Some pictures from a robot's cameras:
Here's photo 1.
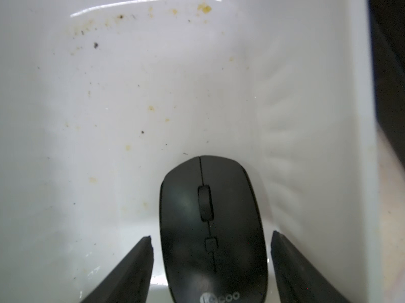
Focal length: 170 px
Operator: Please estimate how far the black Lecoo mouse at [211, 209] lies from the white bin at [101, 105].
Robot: 9.5 centimetres.
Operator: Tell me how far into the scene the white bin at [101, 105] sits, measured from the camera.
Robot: 11.5 centimetres.
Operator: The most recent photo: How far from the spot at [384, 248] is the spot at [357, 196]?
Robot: 11.8 centimetres.
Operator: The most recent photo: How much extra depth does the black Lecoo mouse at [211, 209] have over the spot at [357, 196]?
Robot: 4.2 centimetres.
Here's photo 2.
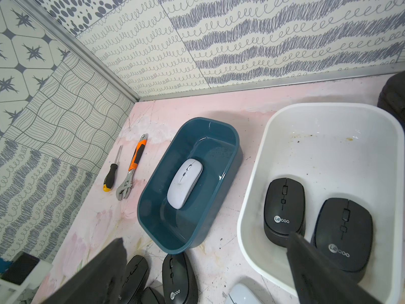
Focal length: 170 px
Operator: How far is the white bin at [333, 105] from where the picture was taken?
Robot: 25.2 centimetres.
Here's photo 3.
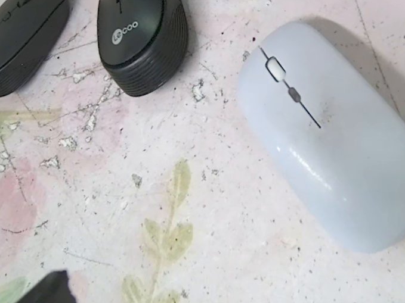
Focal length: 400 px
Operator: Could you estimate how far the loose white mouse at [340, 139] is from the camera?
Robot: 17.1 centimetres.
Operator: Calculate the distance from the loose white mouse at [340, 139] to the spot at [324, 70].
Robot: 3.2 centimetres.
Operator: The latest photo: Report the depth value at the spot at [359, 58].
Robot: 19.3 centimetres.
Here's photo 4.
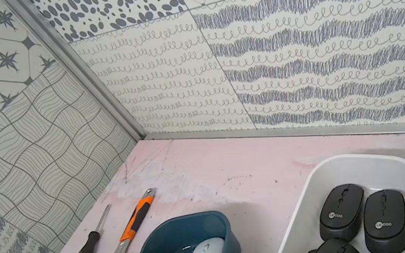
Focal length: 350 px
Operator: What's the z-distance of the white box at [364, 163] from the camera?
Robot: 46.5 centimetres.
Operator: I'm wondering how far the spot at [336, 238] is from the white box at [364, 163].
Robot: 11.0 centimetres.
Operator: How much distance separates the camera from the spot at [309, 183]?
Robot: 48.6 centimetres.
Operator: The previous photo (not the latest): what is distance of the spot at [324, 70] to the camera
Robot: 18.0 centimetres.
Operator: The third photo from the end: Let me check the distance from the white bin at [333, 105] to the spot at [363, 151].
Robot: 8.1 centimetres.
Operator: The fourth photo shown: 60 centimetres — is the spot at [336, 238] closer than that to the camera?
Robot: Yep.
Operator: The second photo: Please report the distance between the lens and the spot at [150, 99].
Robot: 70.3 centimetres.
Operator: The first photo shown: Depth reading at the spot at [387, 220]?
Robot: 11.7 centimetres.
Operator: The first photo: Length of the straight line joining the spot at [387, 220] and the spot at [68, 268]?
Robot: 22.1 centimetres.
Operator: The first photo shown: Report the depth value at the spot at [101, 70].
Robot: 11.4 centimetres.
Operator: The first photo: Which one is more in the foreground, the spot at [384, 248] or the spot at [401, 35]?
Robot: The spot at [401, 35].
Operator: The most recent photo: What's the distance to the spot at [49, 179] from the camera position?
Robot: 89.2 centimetres.
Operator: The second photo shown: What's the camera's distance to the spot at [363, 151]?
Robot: 25.7 centimetres.
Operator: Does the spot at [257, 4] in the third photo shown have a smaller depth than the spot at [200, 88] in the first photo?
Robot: Nope.
